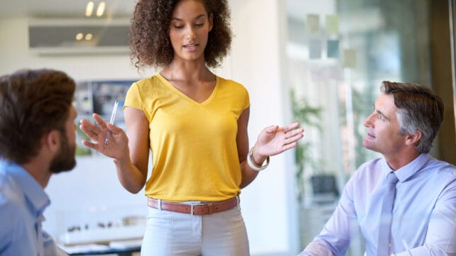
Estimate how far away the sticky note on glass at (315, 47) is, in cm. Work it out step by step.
Endpoints: (315, 38), (315, 59)
Actual size ~ 18.0 cm
Size in pixels = 59 - 38 = 21 px
Focal length ~ 710 px
Distance from the camera = focal length * actual size / size in pixels = 710 * 18.0 / 21 = 608.6 cm
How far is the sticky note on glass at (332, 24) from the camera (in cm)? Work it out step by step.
Endpoints: (332, 14), (332, 34)
Actual size ~ 17.0 cm
Size in pixels = 34 - 14 = 20 px
Distance from the camera = focal length * actual size / size in pixels = 710 * 17.0 / 20 = 603.5 cm
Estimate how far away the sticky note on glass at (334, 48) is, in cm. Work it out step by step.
Endpoints: (333, 39), (333, 58)
Actual size ~ 16.1 cm
Size in pixels = 58 - 39 = 19 px
Distance from the camera = focal length * actual size / size in pixels = 710 * 16.1 / 19 = 601.6 cm
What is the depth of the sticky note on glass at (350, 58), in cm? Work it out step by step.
Endpoints: (349, 48), (349, 68)
Actual size ~ 17.0 cm
Size in pixels = 68 - 48 = 20 px
Distance from the camera = focal length * actual size / size in pixels = 710 * 17.0 / 20 = 603.5 cm
